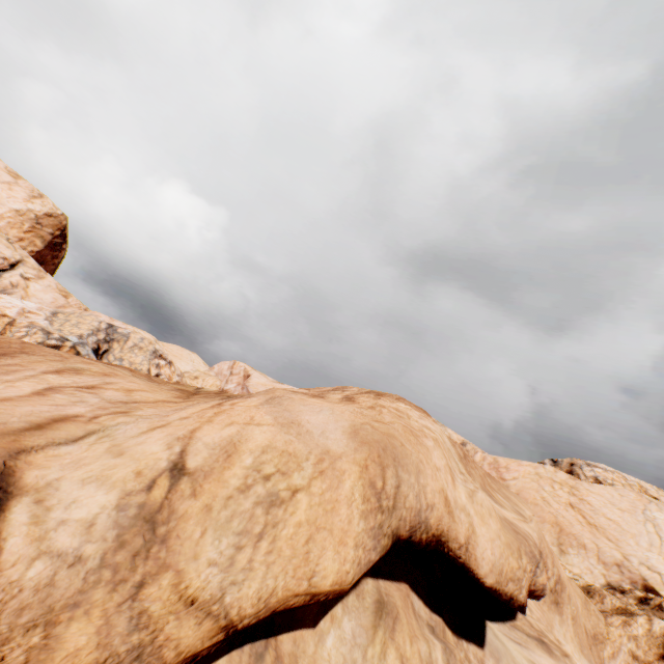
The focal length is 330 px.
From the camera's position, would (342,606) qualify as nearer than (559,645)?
Yes

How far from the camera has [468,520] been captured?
576 cm

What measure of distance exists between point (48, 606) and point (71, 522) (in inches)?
23.5

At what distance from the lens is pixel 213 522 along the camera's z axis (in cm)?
343

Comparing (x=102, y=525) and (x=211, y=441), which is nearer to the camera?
(x=102, y=525)

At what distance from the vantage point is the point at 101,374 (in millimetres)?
6277

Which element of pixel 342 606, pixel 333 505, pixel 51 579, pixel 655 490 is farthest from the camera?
pixel 655 490

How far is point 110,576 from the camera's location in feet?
9.43

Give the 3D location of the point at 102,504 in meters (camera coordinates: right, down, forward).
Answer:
(-2.23, 1.67, 3.22)

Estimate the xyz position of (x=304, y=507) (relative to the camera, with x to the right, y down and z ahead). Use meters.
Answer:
(-0.33, 2.08, 3.93)

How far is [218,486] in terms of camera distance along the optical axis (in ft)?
12.2

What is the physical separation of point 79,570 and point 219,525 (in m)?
1.16

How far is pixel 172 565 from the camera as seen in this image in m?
3.10

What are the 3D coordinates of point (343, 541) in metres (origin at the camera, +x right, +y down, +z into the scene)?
(0.14, 2.51, 3.98)

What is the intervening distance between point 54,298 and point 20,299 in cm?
412

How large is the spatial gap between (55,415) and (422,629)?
6.00m

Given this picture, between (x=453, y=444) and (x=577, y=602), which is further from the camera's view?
(x=577, y=602)

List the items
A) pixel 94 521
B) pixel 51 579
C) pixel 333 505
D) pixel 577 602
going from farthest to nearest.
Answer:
pixel 577 602 → pixel 333 505 → pixel 94 521 → pixel 51 579

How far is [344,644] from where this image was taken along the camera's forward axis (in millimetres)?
4164

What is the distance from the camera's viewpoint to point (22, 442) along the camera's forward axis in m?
3.56

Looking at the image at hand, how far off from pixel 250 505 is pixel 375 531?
1732 millimetres

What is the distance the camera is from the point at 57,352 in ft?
21.4

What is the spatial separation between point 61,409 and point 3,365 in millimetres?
1735
